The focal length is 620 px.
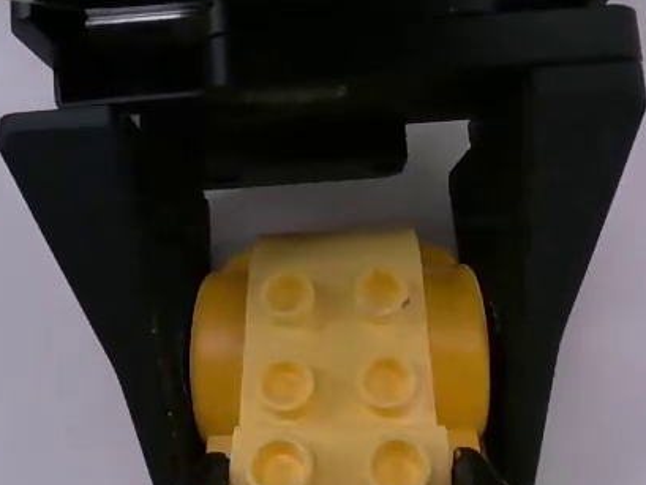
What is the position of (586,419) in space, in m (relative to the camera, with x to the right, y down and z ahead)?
(0.058, 0.039, 0.133)

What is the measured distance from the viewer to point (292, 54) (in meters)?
0.09

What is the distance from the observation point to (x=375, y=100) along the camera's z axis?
0.11m

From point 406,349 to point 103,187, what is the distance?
0.179 feet

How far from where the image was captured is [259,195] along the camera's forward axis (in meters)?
0.17

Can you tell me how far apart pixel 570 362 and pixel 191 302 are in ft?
0.28

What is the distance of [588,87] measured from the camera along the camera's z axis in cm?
9.3

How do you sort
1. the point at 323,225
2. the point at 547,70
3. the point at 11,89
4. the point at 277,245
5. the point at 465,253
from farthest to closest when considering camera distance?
the point at 11,89, the point at 323,225, the point at 465,253, the point at 277,245, the point at 547,70

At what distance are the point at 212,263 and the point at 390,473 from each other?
0.09m

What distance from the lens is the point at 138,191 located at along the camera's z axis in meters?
0.10

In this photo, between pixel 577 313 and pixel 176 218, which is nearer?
pixel 176 218

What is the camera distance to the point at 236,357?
10.6cm

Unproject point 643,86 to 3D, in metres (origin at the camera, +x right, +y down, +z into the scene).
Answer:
(0.049, -0.024, 0.094)

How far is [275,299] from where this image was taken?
10.7 cm

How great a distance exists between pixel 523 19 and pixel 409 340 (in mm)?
53

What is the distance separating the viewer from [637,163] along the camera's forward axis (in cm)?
17.1

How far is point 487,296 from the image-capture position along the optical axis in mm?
119

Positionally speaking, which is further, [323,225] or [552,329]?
[323,225]

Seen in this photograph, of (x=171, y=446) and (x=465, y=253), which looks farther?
(x=465, y=253)

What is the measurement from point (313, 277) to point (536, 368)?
0.04 meters

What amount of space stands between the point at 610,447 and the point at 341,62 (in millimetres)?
99

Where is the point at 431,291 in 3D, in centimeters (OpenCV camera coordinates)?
(1.9, 0.9, 11.0)

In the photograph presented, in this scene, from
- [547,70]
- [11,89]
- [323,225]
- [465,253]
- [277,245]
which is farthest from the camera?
[11,89]
